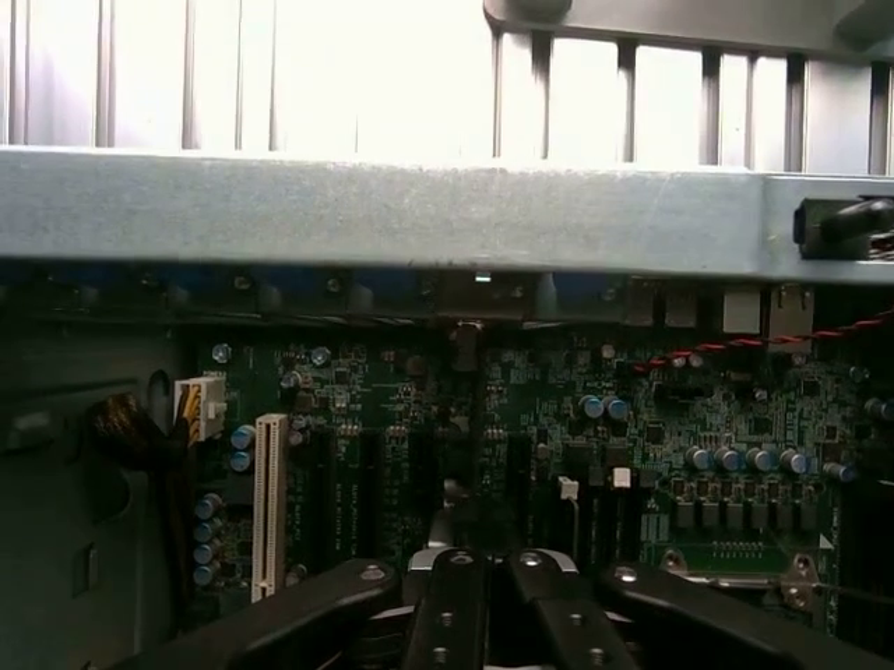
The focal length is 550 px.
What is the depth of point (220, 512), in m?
0.23
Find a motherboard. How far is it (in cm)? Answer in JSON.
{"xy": [629, 443], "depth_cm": 23.2}
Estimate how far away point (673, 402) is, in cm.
23.2
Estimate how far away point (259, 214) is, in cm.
8.1
